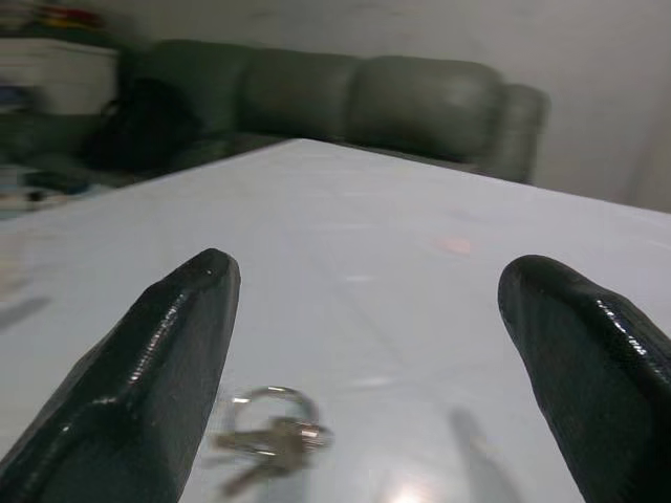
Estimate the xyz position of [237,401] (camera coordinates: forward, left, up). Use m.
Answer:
(0.218, 0.050, -0.079)

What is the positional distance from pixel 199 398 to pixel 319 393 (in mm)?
163

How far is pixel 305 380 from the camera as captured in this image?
238mm

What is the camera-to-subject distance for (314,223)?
467 mm

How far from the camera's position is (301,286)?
0.337 m

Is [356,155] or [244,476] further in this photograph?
[356,155]

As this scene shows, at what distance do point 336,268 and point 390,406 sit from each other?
0.162m

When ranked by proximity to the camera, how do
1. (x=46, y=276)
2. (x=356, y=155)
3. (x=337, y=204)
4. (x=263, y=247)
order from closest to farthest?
(x=46, y=276) → (x=263, y=247) → (x=337, y=204) → (x=356, y=155)

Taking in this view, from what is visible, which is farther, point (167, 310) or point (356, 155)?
point (356, 155)

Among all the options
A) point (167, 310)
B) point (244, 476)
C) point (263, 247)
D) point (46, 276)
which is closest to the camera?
point (167, 310)

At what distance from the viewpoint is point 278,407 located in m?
0.217

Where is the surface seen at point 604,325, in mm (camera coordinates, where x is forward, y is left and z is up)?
(68, -43, -12)

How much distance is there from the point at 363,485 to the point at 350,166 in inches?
27.77

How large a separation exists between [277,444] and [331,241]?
0.251 m

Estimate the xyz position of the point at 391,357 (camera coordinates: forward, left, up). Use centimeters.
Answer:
(26.5, -3.6, -6.8)

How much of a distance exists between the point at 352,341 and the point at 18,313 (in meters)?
0.215

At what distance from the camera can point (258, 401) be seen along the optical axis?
220 millimetres

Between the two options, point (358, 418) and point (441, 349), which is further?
point (441, 349)

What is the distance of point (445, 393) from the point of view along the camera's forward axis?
23.9 centimetres

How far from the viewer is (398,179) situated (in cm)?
80.3

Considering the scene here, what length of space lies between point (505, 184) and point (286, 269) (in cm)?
64.8

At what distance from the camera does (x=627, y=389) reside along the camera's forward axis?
0.062 meters

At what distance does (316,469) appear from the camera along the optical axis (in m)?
0.188
